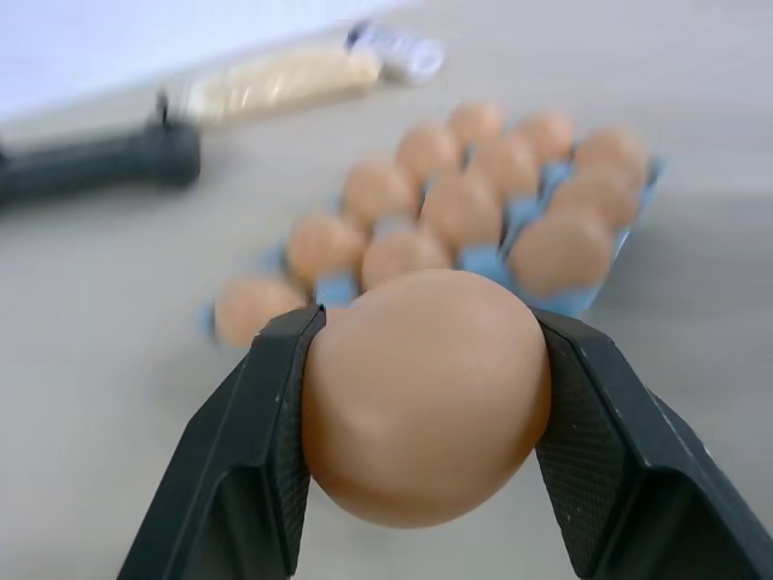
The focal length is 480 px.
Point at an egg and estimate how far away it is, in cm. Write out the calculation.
Location: (562, 253)
Endpoints: (510, 267), (613, 237)
Apparent size = sqrt((613 - 510)**2 + (267 - 237)**2) = 107 px
Actual size ~ 4.5 cm
Distance = focal length * actual size / apparent size = 480 * 4.5 / 107 = 20.2 cm
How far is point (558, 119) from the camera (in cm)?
28.4
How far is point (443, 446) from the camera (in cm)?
7.2
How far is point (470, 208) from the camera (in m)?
0.222
